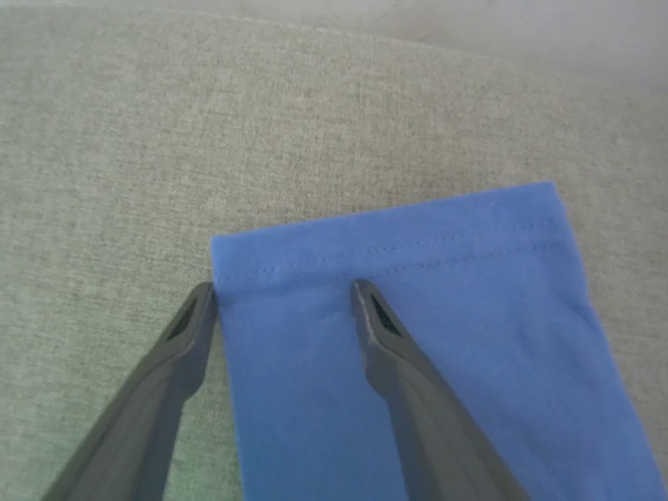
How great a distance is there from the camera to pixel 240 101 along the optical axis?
138 millimetres

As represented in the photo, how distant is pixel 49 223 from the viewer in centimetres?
11.2

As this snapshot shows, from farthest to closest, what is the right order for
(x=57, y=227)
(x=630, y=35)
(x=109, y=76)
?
(x=630, y=35), (x=109, y=76), (x=57, y=227)

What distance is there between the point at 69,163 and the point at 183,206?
48 millimetres

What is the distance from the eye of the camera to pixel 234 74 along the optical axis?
142 millimetres

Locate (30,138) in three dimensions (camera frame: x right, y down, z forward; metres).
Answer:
(-0.117, -0.044, 0.119)

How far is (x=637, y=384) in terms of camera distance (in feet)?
0.413

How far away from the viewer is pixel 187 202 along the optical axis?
12.3 centimetres

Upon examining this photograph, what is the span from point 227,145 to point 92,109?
2.24 inches

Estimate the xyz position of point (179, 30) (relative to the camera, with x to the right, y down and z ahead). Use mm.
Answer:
(-67, -96, 144)

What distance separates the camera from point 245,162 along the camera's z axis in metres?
0.131

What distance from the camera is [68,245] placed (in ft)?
0.363

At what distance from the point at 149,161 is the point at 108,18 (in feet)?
0.245

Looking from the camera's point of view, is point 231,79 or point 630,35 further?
point 630,35

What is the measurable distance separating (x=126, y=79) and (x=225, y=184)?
64mm

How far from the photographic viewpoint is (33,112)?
0.402 ft

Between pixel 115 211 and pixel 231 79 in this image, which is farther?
pixel 231 79

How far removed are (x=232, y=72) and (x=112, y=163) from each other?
6.2 centimetres

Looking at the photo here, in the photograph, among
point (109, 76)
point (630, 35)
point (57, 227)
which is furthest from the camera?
point (630, 35)

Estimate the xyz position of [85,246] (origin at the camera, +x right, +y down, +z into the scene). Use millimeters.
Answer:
(-88, -2, 112)

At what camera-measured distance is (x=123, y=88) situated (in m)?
0.132

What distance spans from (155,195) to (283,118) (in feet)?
0.192

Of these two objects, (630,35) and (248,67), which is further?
(630,35)
